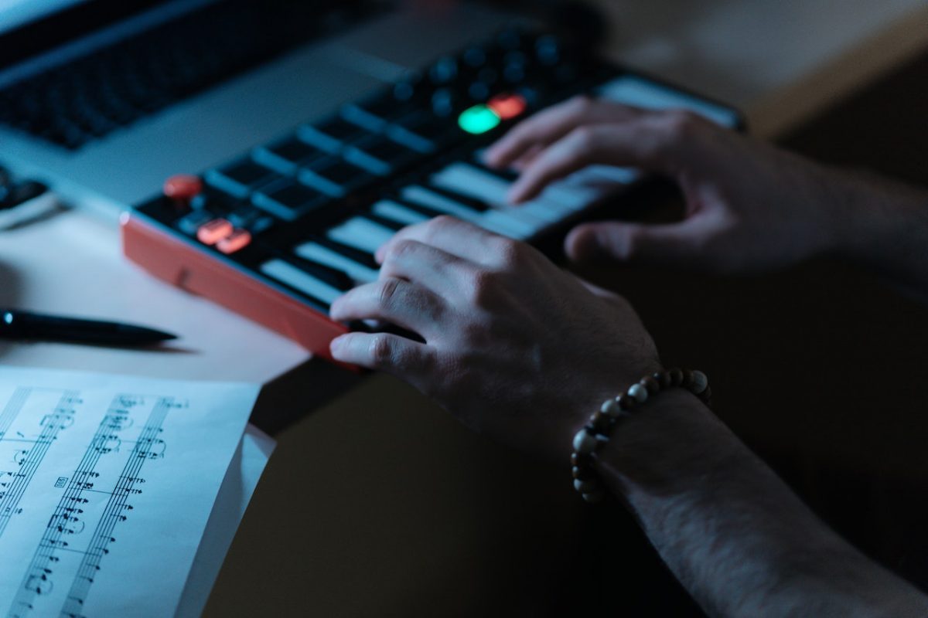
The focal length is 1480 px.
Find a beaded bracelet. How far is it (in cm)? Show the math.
Location: (619, 412)
Edge pixels: (572, 469), (687, 368)
Span in the image = √((687 - 572)² + (469 - 368)²) = 153 px
True span ≈ 6.8 cm
Depth = focal length · true span / span in the image = 1480 · 6.8 / 153 = 65.8 cm
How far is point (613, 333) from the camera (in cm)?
68.7
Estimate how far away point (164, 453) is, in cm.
65.1
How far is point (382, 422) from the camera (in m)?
0.816
